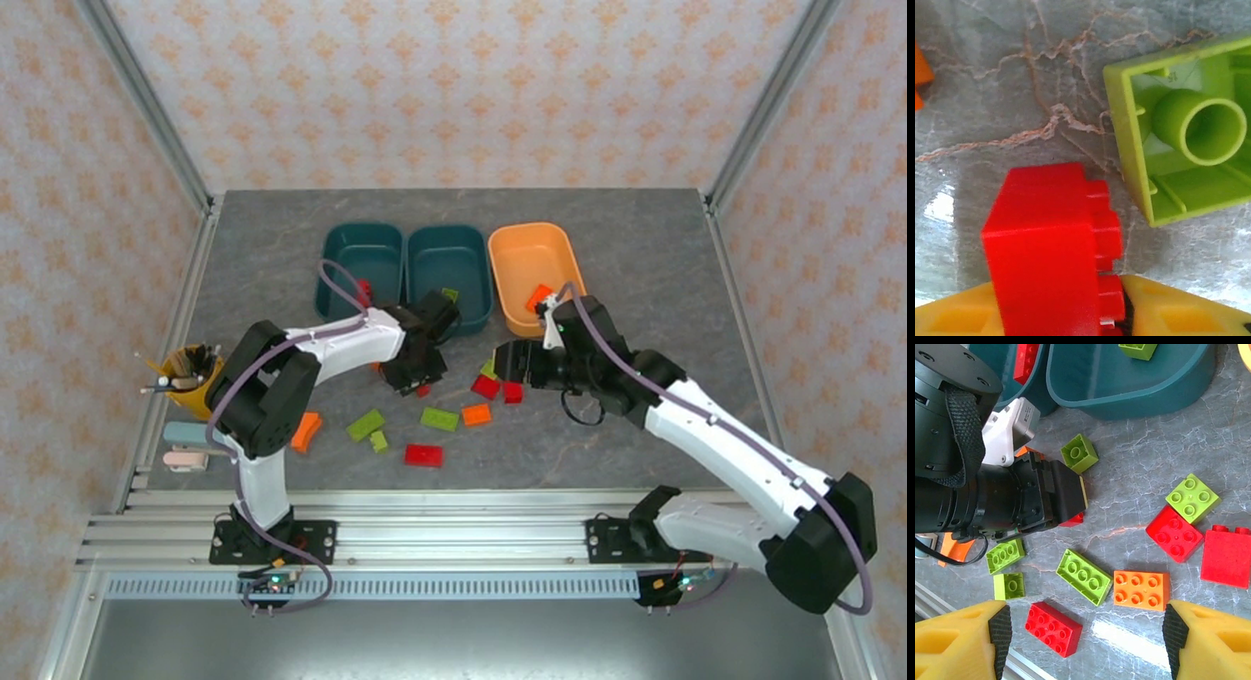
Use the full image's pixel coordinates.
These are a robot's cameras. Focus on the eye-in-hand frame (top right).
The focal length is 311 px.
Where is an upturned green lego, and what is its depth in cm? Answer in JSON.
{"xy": [1207, 125], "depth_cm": 6.9}
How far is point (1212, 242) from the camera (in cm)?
9.5
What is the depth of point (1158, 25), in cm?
7.1
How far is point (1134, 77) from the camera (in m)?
0.073
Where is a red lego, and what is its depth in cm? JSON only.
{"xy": [1049, 245], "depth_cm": 5.4}
